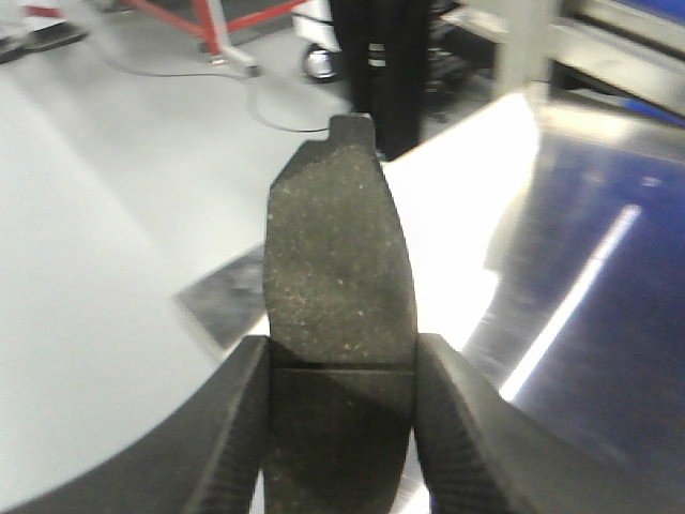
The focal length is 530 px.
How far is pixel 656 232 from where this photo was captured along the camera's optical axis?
18.01 inches

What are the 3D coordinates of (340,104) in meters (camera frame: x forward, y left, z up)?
(2.347, 0.000, 0.603)

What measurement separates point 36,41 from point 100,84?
800 millimetres

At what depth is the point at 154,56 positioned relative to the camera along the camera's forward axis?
292.5 cm

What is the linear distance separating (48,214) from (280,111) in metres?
1.011

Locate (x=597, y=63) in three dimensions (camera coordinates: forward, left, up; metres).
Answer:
(0.624, -0.301, 0.207)

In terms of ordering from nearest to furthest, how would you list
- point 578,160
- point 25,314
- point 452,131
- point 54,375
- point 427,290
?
point 427,290, point 578,160, point 452,131, point 54,375, point 25,314

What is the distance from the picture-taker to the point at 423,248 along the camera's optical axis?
0.463 m

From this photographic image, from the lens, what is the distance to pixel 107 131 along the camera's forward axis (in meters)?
2.321

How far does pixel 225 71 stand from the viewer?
8.867ft

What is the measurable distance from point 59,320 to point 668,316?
1.529 m

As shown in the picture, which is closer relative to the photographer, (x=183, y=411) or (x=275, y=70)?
(x=183, y=411)

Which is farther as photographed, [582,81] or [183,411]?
[582,81]

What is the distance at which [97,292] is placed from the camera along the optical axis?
5.169 ft

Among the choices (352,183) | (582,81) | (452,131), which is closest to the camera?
(352,183)

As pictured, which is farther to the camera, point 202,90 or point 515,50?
point 202,90

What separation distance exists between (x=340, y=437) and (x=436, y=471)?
32 millimetres

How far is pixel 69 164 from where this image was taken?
2.138m

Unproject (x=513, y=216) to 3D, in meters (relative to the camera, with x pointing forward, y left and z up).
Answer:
(0.487, -0.159, 0.021)

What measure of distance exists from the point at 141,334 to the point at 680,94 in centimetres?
132.3

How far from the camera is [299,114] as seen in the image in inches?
91.19

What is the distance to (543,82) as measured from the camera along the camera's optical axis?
0.685 metres

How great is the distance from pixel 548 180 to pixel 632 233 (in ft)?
0.320
